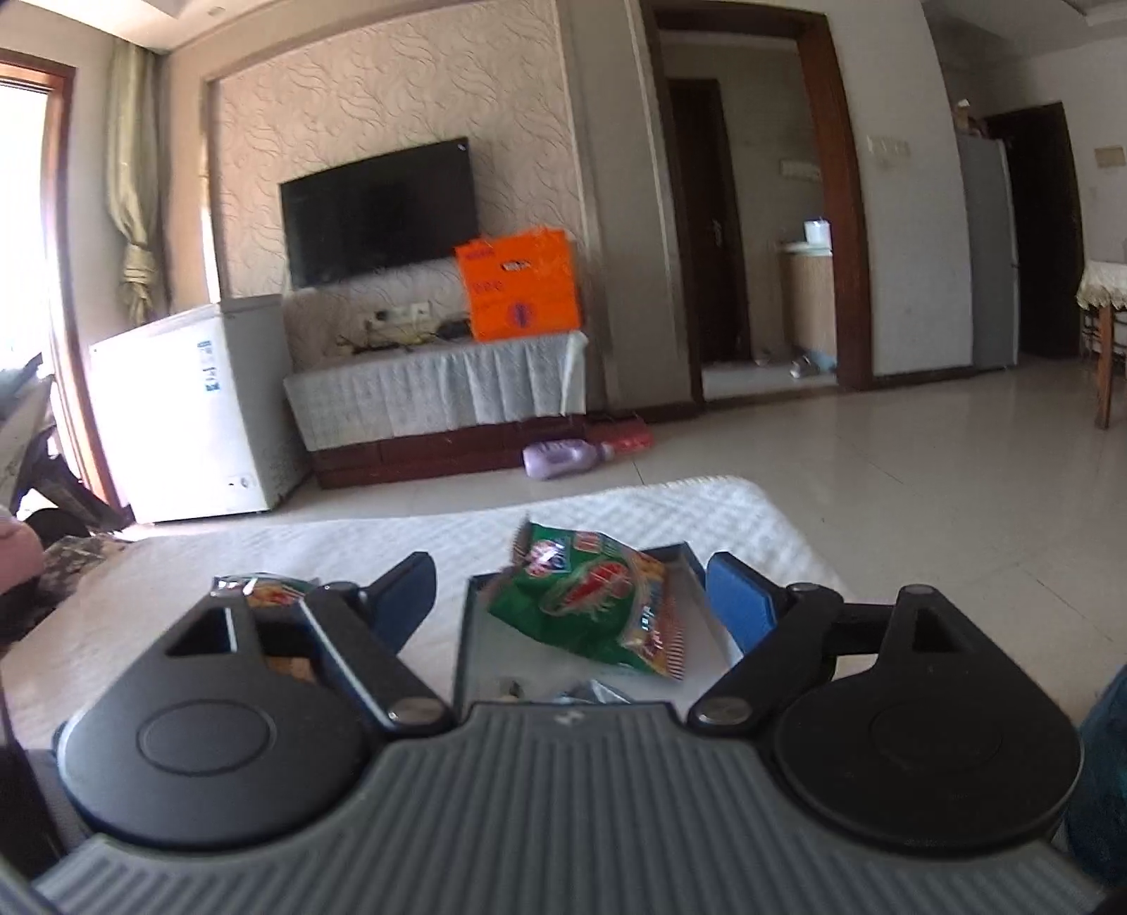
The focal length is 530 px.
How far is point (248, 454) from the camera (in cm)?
182.3
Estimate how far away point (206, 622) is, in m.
0.07
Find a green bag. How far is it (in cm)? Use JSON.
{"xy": [598, 598], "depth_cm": 31.9}
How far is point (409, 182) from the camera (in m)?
2.08
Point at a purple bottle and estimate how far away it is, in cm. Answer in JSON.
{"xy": [564, 457], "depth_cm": 192.8}
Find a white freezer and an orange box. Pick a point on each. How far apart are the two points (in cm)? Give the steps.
White freezer: at (182, 415), depth ~ 176.1 cm
Orange box: at (518, 291), depth ~ 188.6 cm
Offset in the image plane ~ 151.9 cm
Depth offset = 188.6 - 176.1 = 12.5 cm
Distance = sqrt(offset in the image plane**2 + depth offset**2) = sqrt(151.9**2 + 12.5**2) = 152.4 cm
